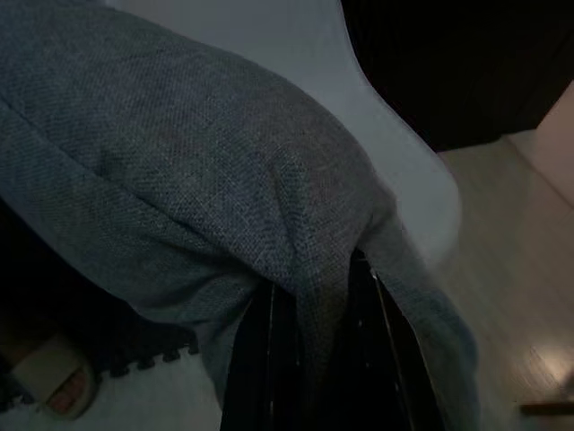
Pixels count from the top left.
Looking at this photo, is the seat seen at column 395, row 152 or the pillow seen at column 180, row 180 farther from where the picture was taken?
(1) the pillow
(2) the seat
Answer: (2) the seat
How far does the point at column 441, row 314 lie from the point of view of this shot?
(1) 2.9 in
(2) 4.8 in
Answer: (2) 4.8 in
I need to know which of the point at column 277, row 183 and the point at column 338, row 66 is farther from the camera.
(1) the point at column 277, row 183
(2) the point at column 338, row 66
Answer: (2) the point at column 338, row 66
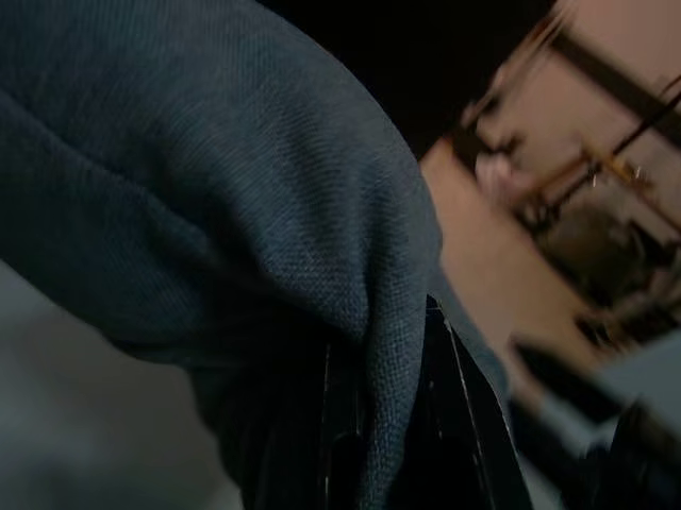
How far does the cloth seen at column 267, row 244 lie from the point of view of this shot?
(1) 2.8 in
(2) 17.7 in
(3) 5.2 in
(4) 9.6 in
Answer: (1) 2.8 in
